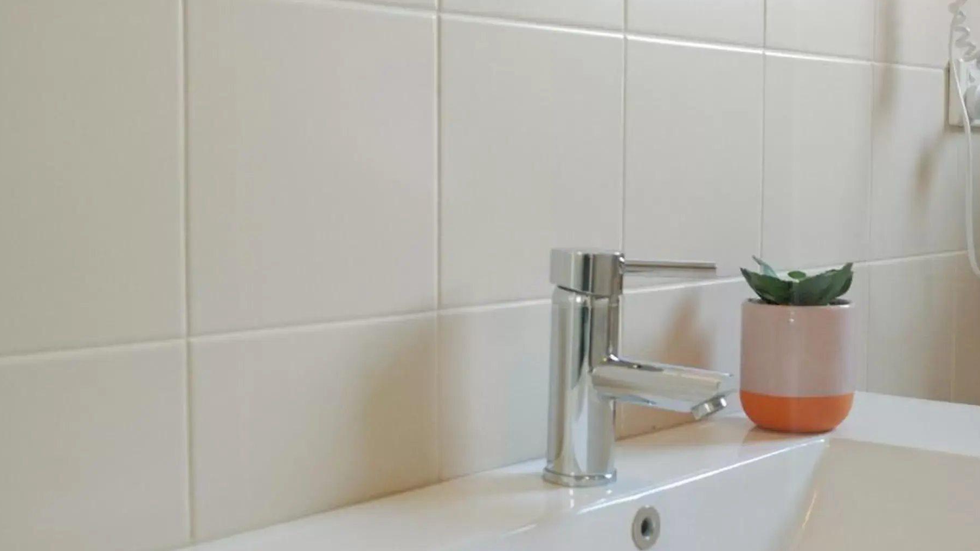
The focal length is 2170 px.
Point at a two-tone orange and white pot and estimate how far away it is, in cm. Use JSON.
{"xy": [797, 365], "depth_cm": 152.1}
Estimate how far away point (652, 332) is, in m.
1.555
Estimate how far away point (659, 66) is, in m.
1.542
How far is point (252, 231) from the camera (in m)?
1.279
